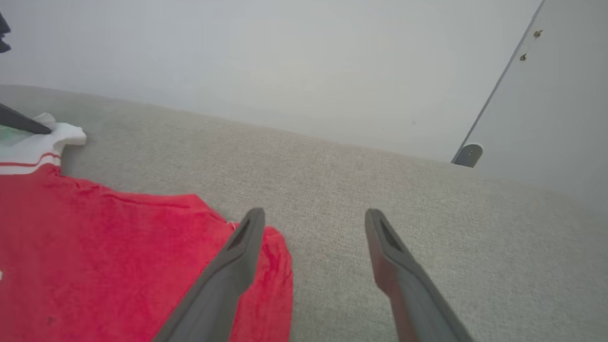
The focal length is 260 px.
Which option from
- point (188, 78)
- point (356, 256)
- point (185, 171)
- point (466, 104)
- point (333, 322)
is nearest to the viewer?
point (333, 322)

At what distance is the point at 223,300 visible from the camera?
6.6 centimetres

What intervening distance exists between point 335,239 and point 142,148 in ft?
0.802

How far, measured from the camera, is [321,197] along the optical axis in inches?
9.90

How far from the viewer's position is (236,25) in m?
0.461

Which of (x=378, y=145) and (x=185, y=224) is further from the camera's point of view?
(x=378, y=145)

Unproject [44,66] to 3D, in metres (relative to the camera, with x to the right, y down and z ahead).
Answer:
(-0.639, -0.258, 0.632)

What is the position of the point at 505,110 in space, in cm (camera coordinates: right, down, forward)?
(39.4, -11.9, 48.6)

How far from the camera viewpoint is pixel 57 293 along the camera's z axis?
169mm

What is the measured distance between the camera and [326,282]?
184 mm

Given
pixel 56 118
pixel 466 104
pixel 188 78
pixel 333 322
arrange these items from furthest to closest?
pixel 188 78
pixel 466 104
pixel 56 118
pixel 333 322

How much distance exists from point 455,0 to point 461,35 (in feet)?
0.159

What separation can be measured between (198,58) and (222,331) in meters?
0.557

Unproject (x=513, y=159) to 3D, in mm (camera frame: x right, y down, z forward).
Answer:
(464, -27, 545)

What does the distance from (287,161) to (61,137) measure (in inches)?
10.10

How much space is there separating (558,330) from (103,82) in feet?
2.844

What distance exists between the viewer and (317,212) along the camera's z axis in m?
0.235

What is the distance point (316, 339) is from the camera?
0.513 ft

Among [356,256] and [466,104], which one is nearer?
[356,256]

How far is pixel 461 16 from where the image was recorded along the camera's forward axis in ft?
1.210

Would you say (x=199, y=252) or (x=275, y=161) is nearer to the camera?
(x=199, y=252)

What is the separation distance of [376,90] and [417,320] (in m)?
0.460

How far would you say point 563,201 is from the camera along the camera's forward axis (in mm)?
279
